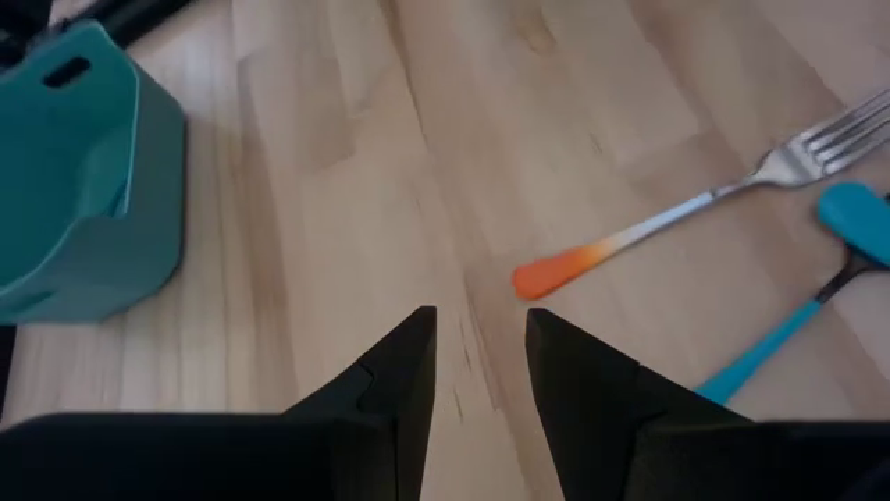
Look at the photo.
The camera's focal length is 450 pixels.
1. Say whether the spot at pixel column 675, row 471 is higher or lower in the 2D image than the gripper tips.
Lower
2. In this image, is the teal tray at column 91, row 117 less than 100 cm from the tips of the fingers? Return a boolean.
True
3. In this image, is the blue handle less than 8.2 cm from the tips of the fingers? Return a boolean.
False
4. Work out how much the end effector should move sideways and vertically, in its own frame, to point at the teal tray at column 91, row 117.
31.7 cm to the left, 3.6 cm up
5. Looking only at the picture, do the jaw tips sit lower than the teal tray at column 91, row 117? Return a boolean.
True
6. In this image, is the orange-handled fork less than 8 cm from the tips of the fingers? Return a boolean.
False
